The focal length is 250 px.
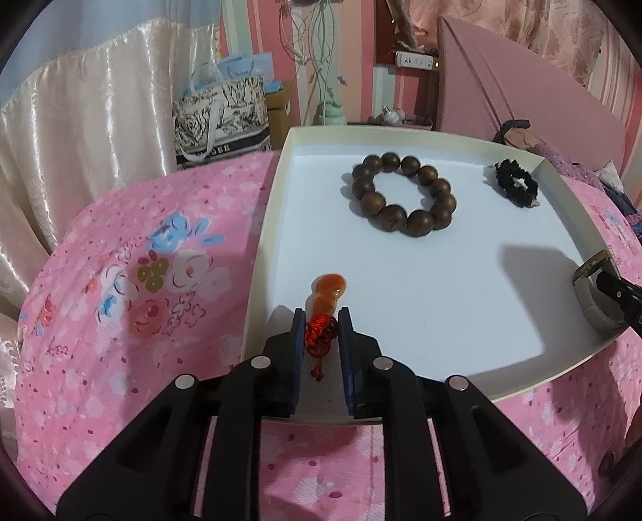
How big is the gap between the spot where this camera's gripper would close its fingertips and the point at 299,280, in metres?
0.03

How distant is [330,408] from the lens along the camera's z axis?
10.7 cm

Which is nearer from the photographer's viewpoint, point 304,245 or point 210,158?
point 304,245

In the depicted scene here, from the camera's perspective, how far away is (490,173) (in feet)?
0.74

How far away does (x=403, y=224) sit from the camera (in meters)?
0.17

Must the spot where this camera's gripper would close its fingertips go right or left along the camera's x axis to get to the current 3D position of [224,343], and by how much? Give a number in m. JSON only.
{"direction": "left", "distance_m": 0.055}

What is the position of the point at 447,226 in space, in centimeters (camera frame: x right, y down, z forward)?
(9.6, -2.2, 17.1)

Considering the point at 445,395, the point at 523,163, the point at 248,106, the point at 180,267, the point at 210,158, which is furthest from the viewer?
the point at 210,158

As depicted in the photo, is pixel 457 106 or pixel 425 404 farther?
pixel 457 106

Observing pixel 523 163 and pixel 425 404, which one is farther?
pixel 523 163

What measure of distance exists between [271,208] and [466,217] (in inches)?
6.24

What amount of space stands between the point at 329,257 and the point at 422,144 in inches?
6.53

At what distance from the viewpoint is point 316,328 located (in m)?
0.12

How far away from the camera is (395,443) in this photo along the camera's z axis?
45 millimetres

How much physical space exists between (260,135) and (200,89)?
27.5 cm

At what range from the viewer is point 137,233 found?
185 mm

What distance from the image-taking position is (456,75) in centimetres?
61.1

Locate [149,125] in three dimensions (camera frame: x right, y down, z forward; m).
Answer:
(-0.296, -0.226, 0.309)

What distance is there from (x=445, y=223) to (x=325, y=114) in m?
0.82

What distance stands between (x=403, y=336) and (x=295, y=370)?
0.08 metres

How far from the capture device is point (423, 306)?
14.1 cm

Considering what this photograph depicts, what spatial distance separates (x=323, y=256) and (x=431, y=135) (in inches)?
6.95

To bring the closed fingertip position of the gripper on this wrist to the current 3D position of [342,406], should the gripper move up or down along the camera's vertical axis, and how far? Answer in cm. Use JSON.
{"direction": "down", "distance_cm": 4.1}

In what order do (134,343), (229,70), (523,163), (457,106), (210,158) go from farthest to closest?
1. (457,106)
2. (229,70)
3. (210,158)
4. (523,163)
5. (134,343)

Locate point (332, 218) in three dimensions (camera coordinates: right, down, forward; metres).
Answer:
(0.009, -0.028, 0.187)

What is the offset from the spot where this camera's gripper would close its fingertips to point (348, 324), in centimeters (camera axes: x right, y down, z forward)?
(1.2, -0.5, -2.7)

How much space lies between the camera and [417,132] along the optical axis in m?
0.22
